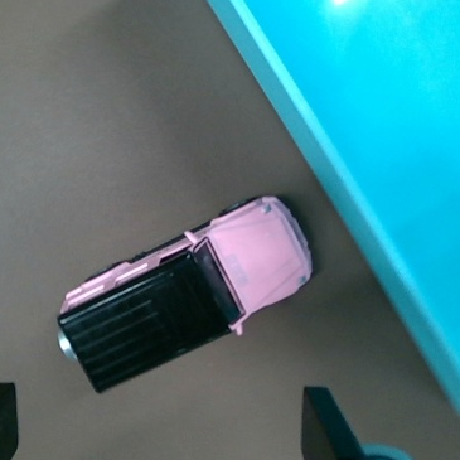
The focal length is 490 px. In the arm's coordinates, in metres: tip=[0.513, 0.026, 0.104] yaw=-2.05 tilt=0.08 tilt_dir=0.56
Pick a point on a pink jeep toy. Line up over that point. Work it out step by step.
Pink jeep toy: pixel (185, 293)
Going straight down, the gripper lands at: (178, 341)
Offset right in the image ≈ 0.003 m
Offset up in the image ≈ 0.023 m
Image right, in the arm's axes = (cos(yaw), sin(yaw)) = (cos(-2.05), sin(-2.05)) = (-0.461, -0.887)
Image up, in the arm's axes = (-sin(yaw), cos(yaw)) = (0.887, -0.461)
Move = offset right × image right + offset up × image up = 0.003 × (-0.461, -0.887) + 0.023 × (0.887, -0.461) = (0.019, -0.013) m
New position = tip + move = (0.513, 0.026) + (0.019, -0.013) = (0.532, 0.013) m
Length of the move = √(0.019² + (-0.013)²) = 0.023 m
Already lined up (within 0.02 m)? 0.023 ≥ 0.02, so no
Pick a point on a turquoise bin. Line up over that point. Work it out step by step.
Turquoise bin: pixel (417, 47)
Going straight down, the gripper lands at: (178, 341)
Offset right in the image ≈ 0.119 m
Offset up in the image ≈ 0.140 m
Image right, in the arm's axes = (cos(yaw), sin(yaw)) = (cos(-2.05), sin(-2.05)) = (-0.461, -0.887)
Image up, in the arm's axes = (-sin(yaw), cos(yaw)) = (0.887, -0.461)
Move = offset right × image right + offset up × image up = 0.119 × (-0.461, -0.887) + 0.140 × (0.887, -0.461) = (0.069, -0.170) m
New position = tip + move = (0.513, 0.026) + (0.069, -0.170) = (0.582, -0.144) m
Length of the move = √(0.069² + (-0.170)²) = 0.183 m
Already lined up (within 0.02 m)? 0.183 ≥ 0.02, so no
